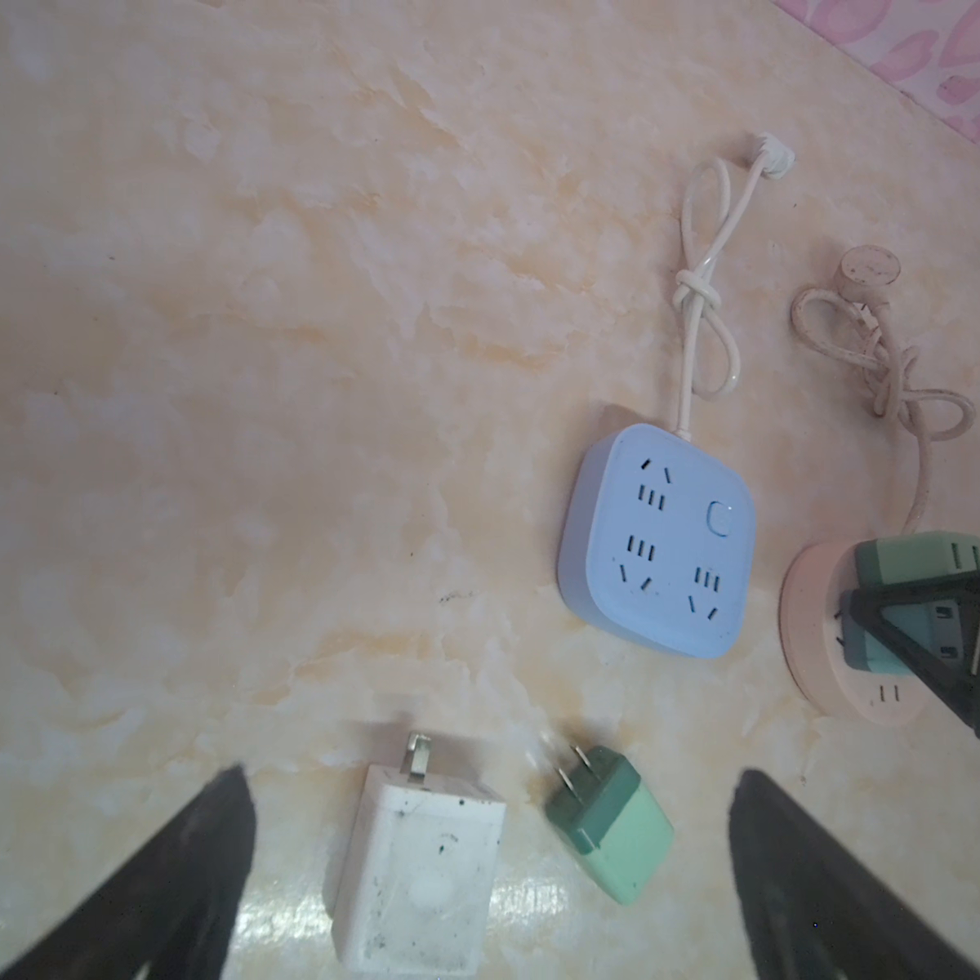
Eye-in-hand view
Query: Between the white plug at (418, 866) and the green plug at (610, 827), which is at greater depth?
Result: The green plug.
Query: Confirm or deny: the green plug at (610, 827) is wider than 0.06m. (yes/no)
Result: No.
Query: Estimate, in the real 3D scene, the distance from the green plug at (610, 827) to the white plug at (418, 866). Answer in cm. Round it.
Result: 9cm.
